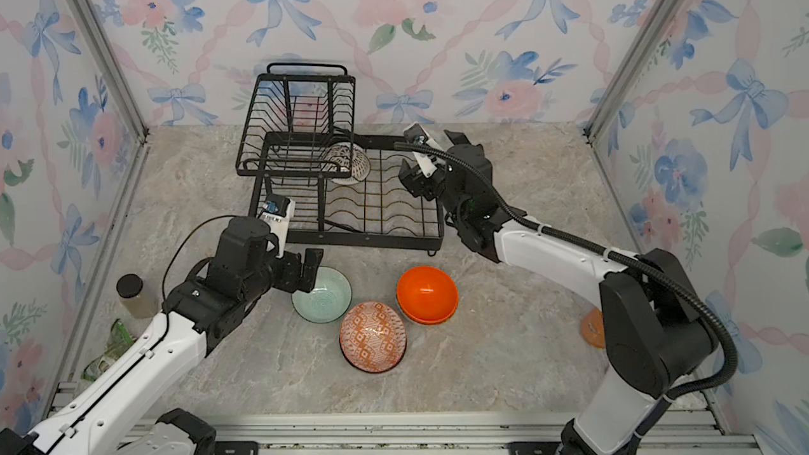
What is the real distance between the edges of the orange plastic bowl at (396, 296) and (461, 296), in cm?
12.5
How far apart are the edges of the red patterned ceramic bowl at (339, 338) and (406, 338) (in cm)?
11.9
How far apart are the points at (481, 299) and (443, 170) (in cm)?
30.9
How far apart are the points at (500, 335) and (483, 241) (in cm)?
31.3
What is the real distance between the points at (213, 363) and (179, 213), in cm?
35.8
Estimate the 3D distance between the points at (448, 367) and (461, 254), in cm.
24.2
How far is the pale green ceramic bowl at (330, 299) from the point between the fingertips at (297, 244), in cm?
16.6
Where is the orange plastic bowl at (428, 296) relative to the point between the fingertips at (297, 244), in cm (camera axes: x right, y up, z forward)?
23.9, -10.7, 7.2
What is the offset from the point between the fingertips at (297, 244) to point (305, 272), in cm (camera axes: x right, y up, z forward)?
2.0, -3.1, -8.9
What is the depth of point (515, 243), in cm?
63.4
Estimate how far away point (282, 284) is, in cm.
72.9
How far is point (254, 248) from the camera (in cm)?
61.1
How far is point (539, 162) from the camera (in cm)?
117.2
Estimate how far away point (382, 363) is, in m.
0.825
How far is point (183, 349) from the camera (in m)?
0.522
